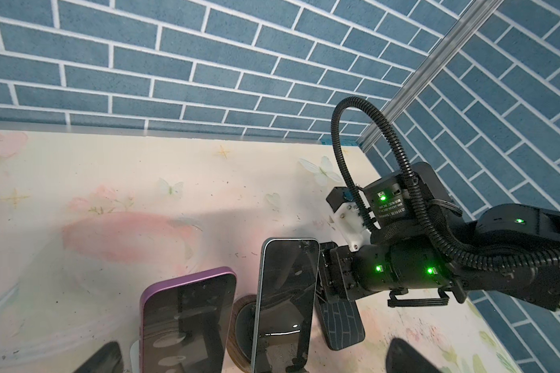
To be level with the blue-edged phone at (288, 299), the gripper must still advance 0.147 meters.
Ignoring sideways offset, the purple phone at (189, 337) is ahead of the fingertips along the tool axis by 0.073 meters.
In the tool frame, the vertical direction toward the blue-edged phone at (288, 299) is down.
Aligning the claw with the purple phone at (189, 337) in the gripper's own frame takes 0.049 meters left and 0.097 meters down.
